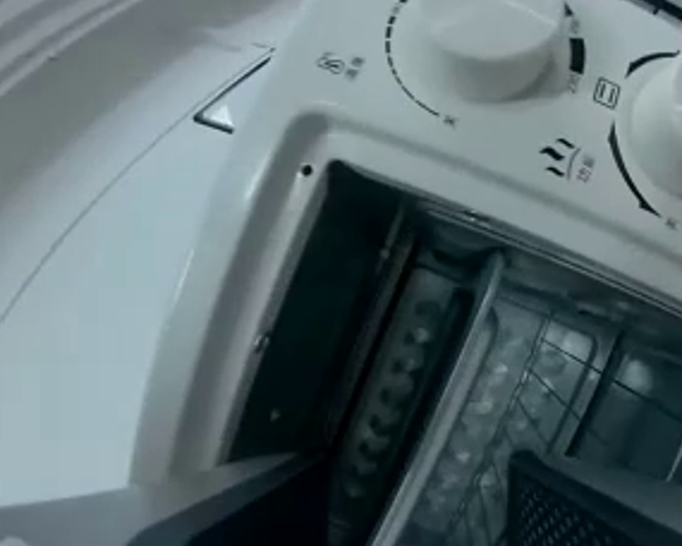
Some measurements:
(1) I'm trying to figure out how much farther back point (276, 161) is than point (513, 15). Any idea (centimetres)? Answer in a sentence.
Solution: It's 2.9 centimeters deeper.
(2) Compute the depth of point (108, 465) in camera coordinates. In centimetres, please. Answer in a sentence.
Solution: The depth is 78.9 centimeters.
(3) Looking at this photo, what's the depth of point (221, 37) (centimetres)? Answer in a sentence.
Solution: It's 184.0 centimeters away.
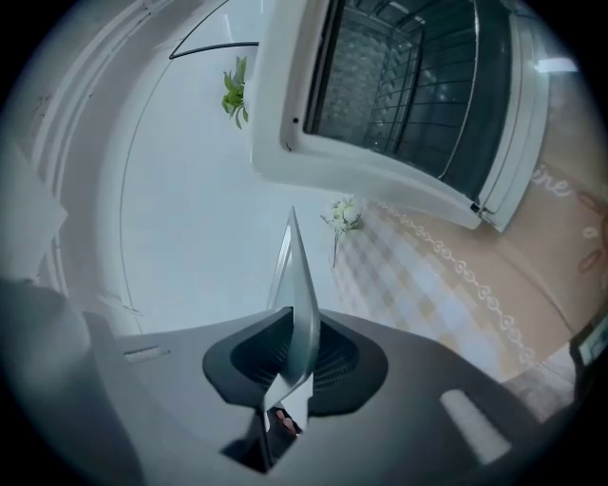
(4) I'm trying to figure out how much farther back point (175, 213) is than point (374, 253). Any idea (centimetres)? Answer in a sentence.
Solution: It's 28.2 centimeters deeper.
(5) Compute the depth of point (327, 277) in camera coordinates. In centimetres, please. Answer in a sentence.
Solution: The depth is 79.3 centimeters.
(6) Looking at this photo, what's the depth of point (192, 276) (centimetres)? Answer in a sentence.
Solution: It's 70.2 centimeters away.
